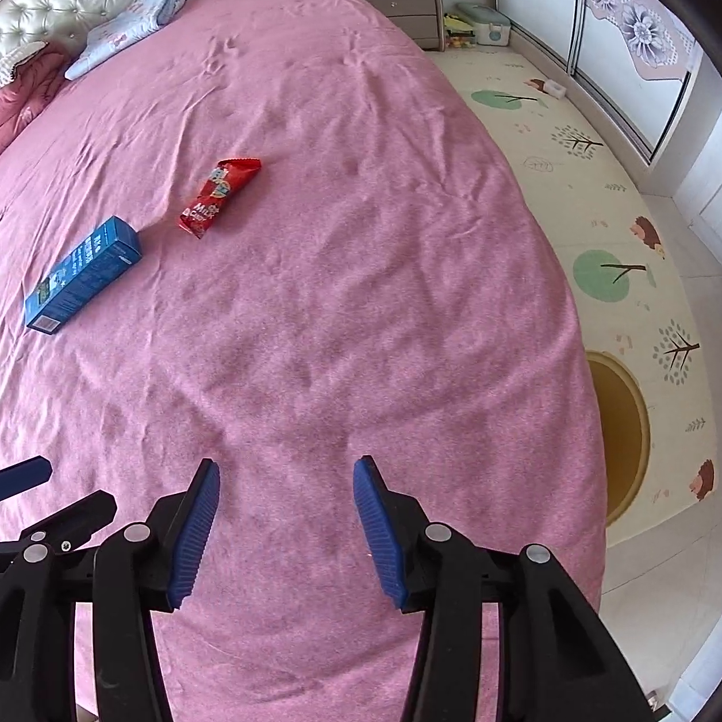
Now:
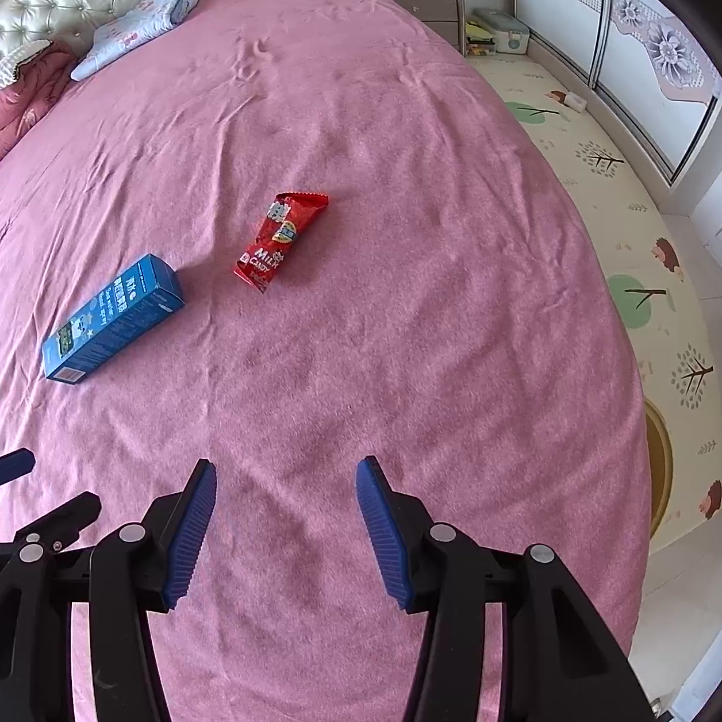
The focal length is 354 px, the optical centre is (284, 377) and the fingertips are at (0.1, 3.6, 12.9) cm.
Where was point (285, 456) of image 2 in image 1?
[208, 370]
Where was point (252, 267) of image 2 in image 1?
[192, 218]
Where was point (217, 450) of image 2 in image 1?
[156, 371]
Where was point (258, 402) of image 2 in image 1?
[190, 327]
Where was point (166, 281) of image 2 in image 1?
[126, 238]
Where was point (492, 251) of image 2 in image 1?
[404, 190]
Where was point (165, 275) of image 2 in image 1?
[126, 233]
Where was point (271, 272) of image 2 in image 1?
[207, 221]
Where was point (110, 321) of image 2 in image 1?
[79, 271]
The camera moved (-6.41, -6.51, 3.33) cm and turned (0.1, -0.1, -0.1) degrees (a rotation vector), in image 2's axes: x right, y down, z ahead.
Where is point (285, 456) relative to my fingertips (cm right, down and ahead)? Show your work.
In image 1: (208, 370)
Lens distortion: small
With the camera's turn undone = (208, 370) rotated by (-0.1, 0.1, 0.1) degrees = (209, 370)
Parallax in y = 370 - 456 = -86 px
Pixels from centre = 370 - 377 = -7 px
Depth = (focal length * move down - pixels from centre * move ahead) / parallax = (354 * (-6.51) - (-7) * 3.33) / (-86) = (-2304.54 - (-23.31)) / (-86) = -2281.23 / (-86) = 26.5 cm
Right of the camera: about 0.1 cm
Down from the camera: about 6.1 cm
From the fingertips = (right, down, depth) - fingertips = (0.1, 6.1, 26.5) - (0.1, 3.6, 12.9) = (0.0, 2.5, 13.6) cm
Between the fingers? no
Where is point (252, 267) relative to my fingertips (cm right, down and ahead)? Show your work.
In image 1: (192, 218)
Lens distortion: too large to triangulate
Estimated depth: about 28.5 cm
Right of the camera: about -2.7 cm
Down from the camera: about -9.2 cm
From the fingertips = (right, down, depth) - fingertips = (-2.7, -9.2, 28.5) - (0.1, 3.6, 12.9) = (-2.8, -12.8, 15.6) cm
Between the fingers? no
